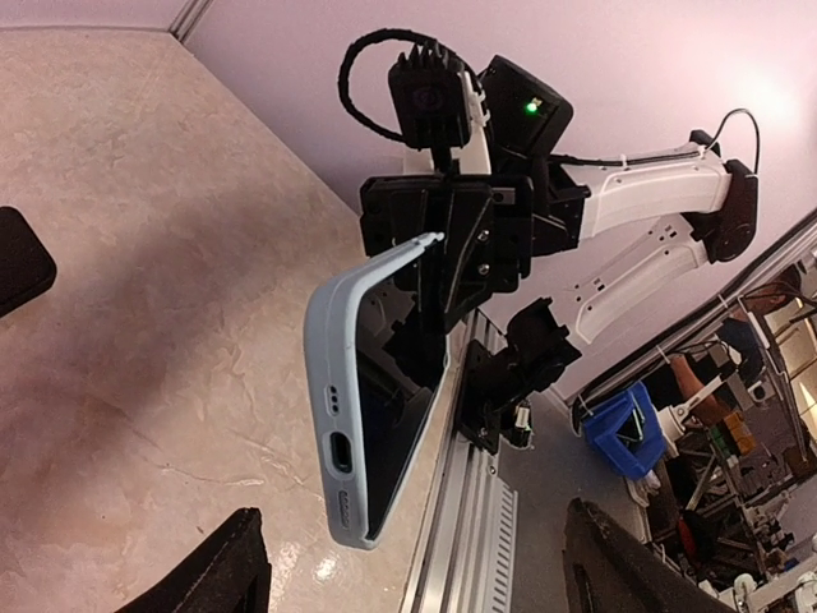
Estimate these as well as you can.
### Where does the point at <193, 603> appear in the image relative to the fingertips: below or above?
The point at <193, 603> appears below the fingertips in the image.

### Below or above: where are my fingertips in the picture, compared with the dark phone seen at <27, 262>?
The fingertips appear below the dark phone seen at <27, 262> in the picture.

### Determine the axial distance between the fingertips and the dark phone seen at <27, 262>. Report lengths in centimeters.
Around 15.3 cm forward.

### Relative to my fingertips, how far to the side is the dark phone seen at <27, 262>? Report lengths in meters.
That's 0.255 m to the left.

